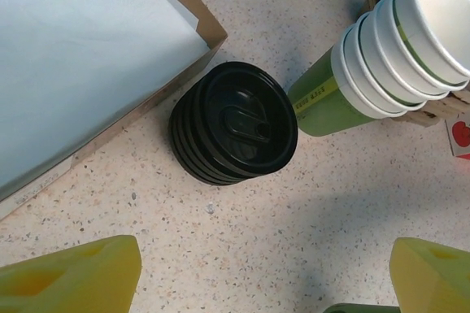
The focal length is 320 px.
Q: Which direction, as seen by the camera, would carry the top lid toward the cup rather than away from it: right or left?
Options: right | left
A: right
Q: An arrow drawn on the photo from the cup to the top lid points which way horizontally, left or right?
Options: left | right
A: left
